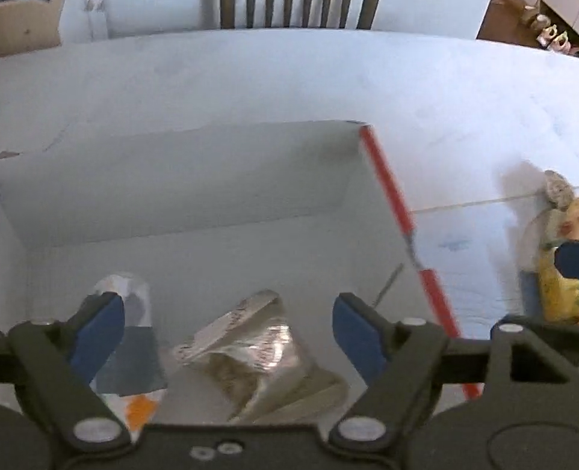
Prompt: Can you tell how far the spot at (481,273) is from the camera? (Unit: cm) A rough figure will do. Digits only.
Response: 37

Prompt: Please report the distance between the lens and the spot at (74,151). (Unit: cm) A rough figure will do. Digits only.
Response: 26

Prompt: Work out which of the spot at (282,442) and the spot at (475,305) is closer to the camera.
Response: spot at (282,442)

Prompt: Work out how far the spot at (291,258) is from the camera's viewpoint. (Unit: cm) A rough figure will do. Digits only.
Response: 35

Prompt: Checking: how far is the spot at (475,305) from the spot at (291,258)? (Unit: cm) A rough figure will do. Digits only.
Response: 16

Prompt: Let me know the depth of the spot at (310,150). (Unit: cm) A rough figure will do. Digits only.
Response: 31

